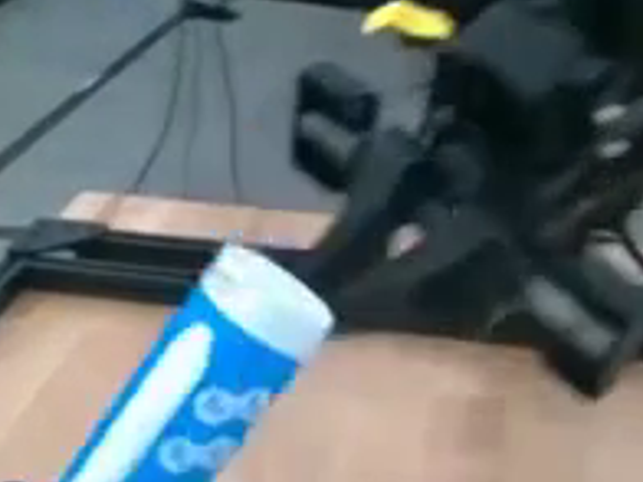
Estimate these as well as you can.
point (116, 109) depth: 369.8 cm.
distance between point (510, 90) and point (326, 303): 10.3 cm.
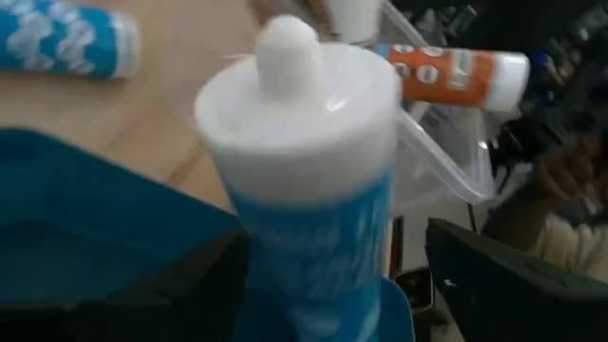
point (253, 227) depth: 8.5 cm.
distance between point (253, 227) and point (202, 23): 36.1 cm.
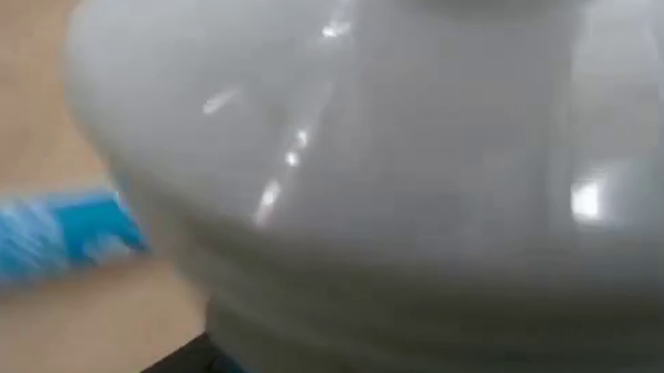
point (28, 32) depth: 38.8 cm.
distance between point (0, 355) and point (28, 32): 27.3 cm.
